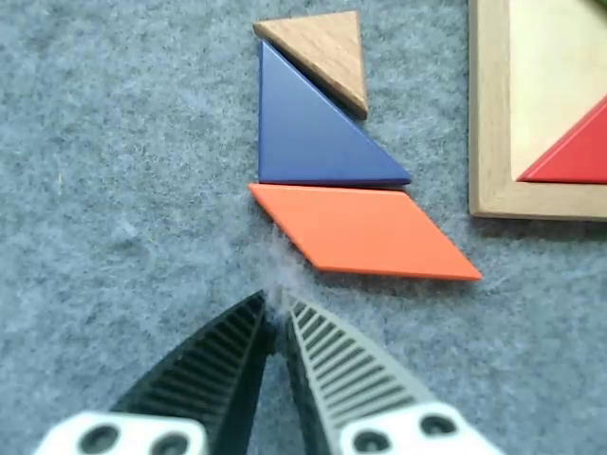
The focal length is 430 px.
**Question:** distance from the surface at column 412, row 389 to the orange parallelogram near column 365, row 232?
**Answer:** 5 cm

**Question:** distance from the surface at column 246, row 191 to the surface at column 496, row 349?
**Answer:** 9 cm

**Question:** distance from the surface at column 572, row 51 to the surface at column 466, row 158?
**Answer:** 5 cm

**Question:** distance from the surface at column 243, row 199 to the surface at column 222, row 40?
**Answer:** 6 cm

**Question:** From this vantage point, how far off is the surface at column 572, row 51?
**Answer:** 13 cm

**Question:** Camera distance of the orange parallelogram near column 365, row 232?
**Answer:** 13 cm

